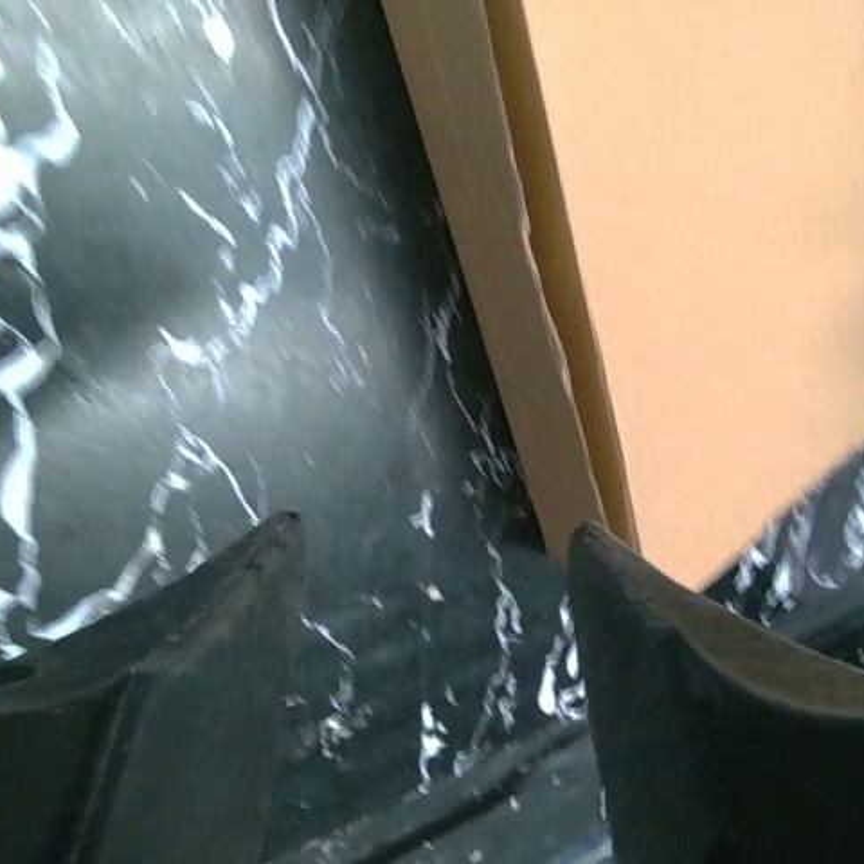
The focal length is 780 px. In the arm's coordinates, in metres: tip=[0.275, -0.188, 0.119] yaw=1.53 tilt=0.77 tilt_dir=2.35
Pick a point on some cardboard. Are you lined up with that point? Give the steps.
Cardboard: at (690, 148)
Spot straight below the gripper: (244, 400)
Gap right in the picture: about 0.108 m
Gap up in the picture: about 0.070 m
Picture right, in the arm's axes = (cos(yaw), sin(yaw)) = (cos(1.53), sin(1.53)) = (0.041, 0.999)
Picture up, in the arm's axes = (-sin(yaw), cos(yaw)) = (-0.999, 0.041)
Move = gap right * picture right + gap up * picture up = 0.108 * (0.041, 0.999) + 0.070 * (-0.999, 0.041) = (-0.066, 0.111) m
New position = tip + move = (0.275, -0.188) + (-0.066, 0.111) = (0.209, -0.077) m
Length of the move = sqrt((-0.066)^2 + 0.111^2) = 0.129 m
Lined up (within 0.02 m)? 0.129 >= 0.02, so no
